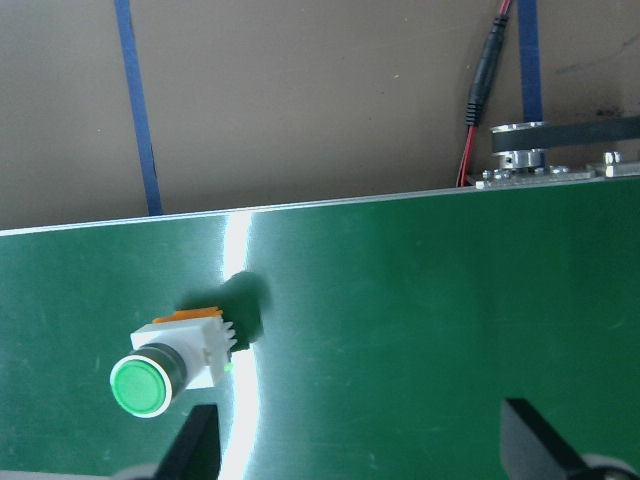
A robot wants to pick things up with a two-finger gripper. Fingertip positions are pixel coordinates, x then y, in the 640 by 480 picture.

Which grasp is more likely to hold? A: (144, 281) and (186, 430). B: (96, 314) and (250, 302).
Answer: A

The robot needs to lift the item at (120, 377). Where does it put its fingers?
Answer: [[160, 419], [202, 283]]

